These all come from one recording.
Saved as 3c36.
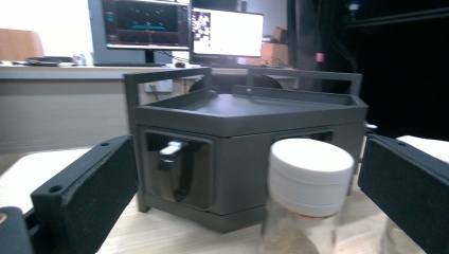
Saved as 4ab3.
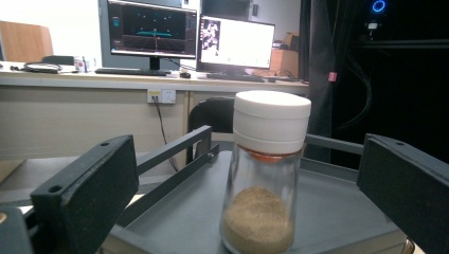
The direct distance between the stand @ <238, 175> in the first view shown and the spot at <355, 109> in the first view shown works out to 16.4 cm.
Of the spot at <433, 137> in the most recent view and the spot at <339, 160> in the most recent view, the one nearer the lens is the spot at <433, 137> in the most recent view.
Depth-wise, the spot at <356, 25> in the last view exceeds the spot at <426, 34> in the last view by 28.9 cm.
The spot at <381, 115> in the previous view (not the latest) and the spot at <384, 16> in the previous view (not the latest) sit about 53.8 cm from each other.
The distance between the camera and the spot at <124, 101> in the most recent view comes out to 138.2 cm.
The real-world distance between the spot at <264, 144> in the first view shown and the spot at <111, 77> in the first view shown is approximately 138.5 cm.
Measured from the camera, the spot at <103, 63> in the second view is 347.4 cm away.
